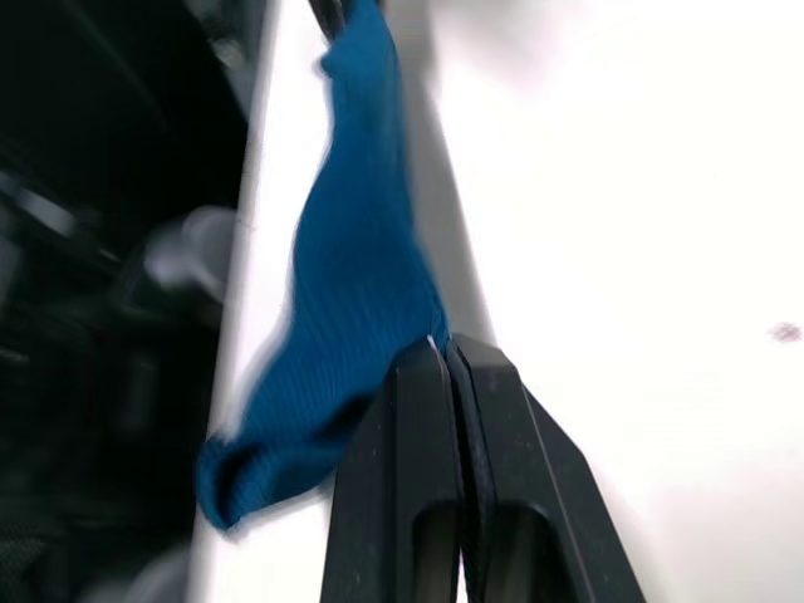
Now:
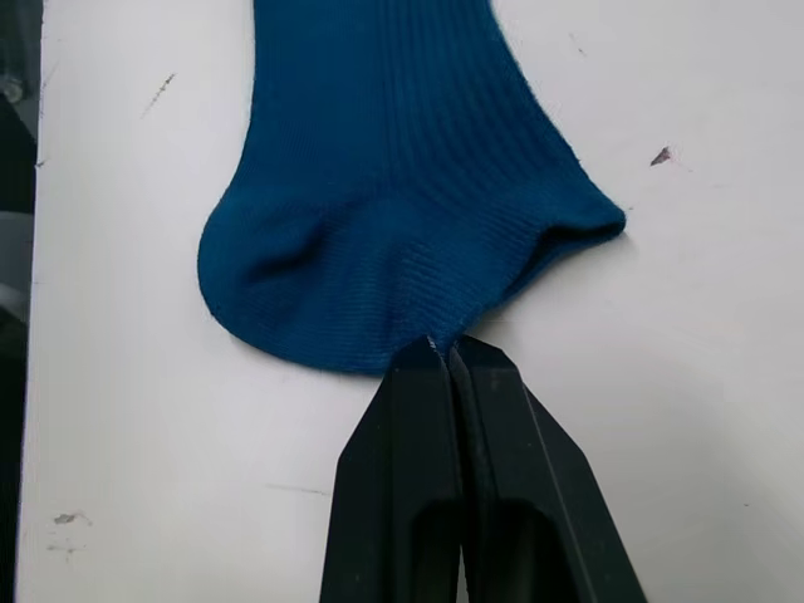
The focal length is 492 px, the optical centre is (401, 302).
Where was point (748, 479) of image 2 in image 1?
out of view
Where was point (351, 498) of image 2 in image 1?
on the gripper
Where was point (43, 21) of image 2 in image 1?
[258, 108]
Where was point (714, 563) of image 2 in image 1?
out of view
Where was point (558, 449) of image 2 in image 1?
on the gripper
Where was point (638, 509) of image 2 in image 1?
out of view
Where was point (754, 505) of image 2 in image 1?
out of view
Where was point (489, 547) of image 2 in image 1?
on the gripper
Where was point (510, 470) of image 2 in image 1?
on the gripper
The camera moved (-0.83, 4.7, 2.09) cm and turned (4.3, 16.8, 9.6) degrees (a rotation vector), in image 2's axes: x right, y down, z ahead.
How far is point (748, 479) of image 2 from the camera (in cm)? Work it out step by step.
Same point in image 1: out of view, so can't triangulate
Estimated depth ≈ 8.2 cm
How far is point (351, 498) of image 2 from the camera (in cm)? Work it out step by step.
Same point in image 1: it moves with the camera, so can't triangulate
Estimated depth ≈ 6.1 cm
